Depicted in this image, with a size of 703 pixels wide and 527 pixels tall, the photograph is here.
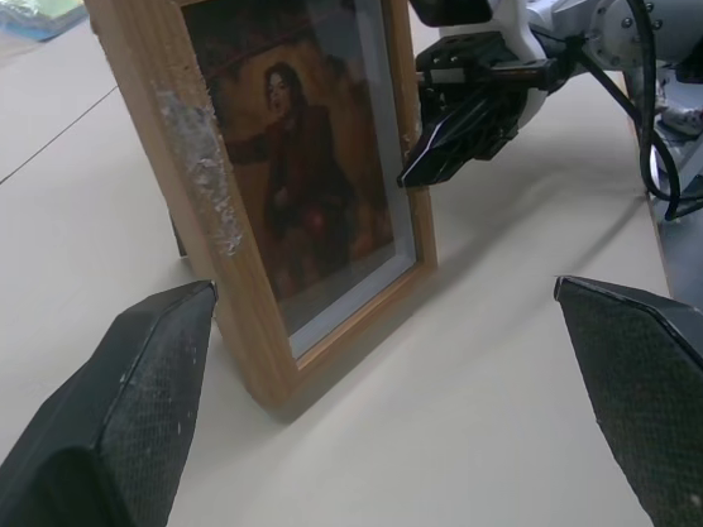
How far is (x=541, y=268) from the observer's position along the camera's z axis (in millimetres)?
289

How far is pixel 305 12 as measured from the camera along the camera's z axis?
0.586 ft

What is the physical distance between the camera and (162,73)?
144 mm

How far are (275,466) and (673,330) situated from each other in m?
0.169

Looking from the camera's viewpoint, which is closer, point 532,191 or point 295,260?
point 295,260

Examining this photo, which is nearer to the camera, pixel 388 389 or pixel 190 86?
pixel 190 86

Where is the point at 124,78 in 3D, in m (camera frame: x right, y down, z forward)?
(-0.071, -0.058, 0.152)

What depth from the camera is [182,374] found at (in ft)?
0.261

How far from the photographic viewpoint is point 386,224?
24.4 cm

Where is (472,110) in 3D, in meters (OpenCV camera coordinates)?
(0.059, -0.075, 0.245)

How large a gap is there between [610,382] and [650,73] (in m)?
0.255

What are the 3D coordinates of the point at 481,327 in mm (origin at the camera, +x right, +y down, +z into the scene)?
(66, 33, 259)

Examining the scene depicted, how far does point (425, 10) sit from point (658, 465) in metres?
0.243

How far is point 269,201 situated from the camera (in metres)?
0.191

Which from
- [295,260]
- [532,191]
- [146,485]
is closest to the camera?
[146,485]

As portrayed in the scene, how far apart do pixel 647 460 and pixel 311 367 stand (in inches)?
6.39

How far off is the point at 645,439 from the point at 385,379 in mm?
163

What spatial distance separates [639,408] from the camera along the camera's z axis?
7.7 centimetres

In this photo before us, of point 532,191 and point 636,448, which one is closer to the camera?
point 636,448

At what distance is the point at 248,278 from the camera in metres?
0.185

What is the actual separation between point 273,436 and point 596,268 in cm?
20.6

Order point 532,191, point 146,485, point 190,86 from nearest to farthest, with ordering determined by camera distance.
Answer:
1. point 146,485
2. point 190,86
3. point 532,191

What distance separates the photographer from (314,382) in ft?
0.749
